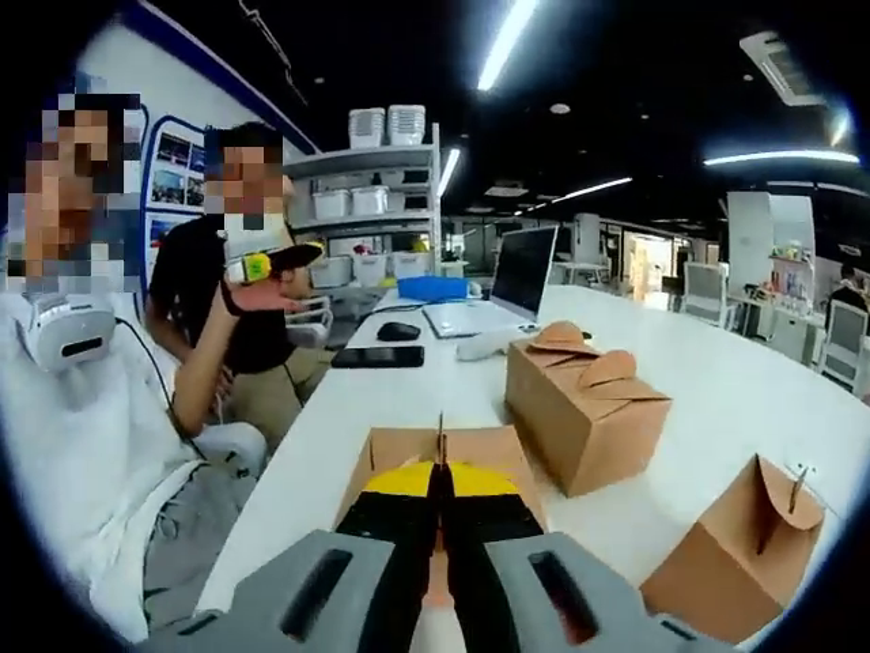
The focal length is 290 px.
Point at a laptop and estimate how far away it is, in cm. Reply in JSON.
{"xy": [511, 306], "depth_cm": 79.9}
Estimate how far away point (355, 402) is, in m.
0.371
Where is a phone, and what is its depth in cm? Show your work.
Location: (355, 357)
Opposite edges: (333, 359), (423, 356)
Apparent span = √((423 − 333)² + (359 − 356)²) = 90 px
Actual span ≈ 16.3 cm
Depth = focal length × actual span / apparent span = 290 × 16.3 / 90 = 52.5 cm
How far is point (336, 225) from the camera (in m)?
2.126
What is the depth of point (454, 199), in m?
5.737
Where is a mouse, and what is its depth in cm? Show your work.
Location: (394, 332)
Opposite edges: (378, 331), (419, 331)
Apparent span = 419 − 378 = 41 px
Actual span ≈ 9.2 cm
Depth = focal length × actual span / apparent span = 290 × 9.2 / 41 = 65.1 cm
